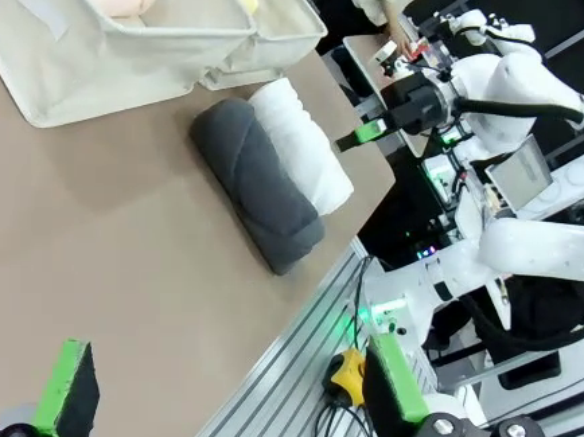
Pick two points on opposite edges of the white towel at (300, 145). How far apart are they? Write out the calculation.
True span: about 20.3 cm
Edges: (268, 85), (335, 208)
Span in the image = sqrt((335 - 268)^2 + (208 - 85)^2) = 140 px
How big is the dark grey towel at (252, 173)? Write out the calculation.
True span: about 20.6 cm
Edges: (212, 108), (303, 256)
Span in the image = sqrt((303 - 212)^2 + (256 - 108)^2) = 174 px
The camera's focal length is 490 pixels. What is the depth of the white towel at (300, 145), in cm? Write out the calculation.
Depth = focal length * true span / span in the image = 490 * 20.3 / 140 = 71.0 cm
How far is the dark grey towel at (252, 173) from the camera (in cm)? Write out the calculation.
Depth = focal length * true span / span in the image = 490 * 20.6 / 174 = 58.0 cm
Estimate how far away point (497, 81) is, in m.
0.642
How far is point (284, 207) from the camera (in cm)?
56.4
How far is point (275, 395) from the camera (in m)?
0.728
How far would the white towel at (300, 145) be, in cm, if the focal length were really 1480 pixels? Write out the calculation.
Depth = focal length * true span / span in the image = 1480 * 20.3 / 140 = 214.6 cm
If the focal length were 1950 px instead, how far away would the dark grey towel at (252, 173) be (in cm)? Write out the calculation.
Depth = focal length * true span / span in the image = 1950 * 20.6 / 174 = 230.9 cm
